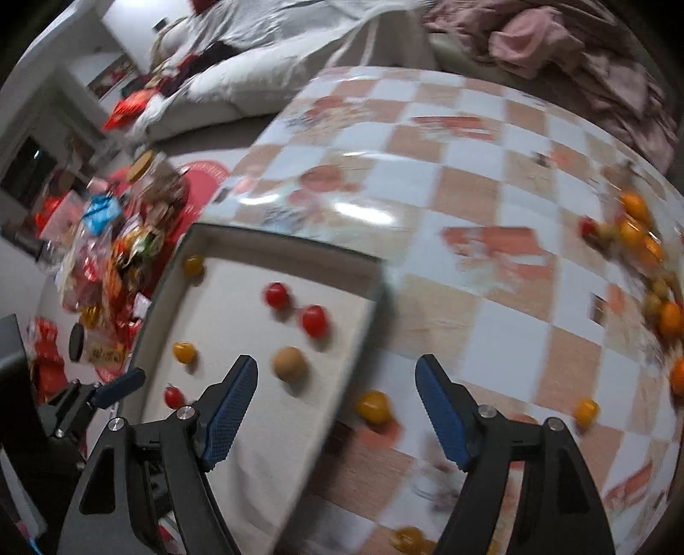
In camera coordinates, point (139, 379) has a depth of 17.0 cm.
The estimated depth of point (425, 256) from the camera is 20.2 cm.
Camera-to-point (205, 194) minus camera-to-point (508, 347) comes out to 47.2 cm.
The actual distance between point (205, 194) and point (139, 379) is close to 60.9 cm.
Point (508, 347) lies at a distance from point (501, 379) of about 2.4 cm.
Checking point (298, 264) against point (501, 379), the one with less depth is point (501, 379).
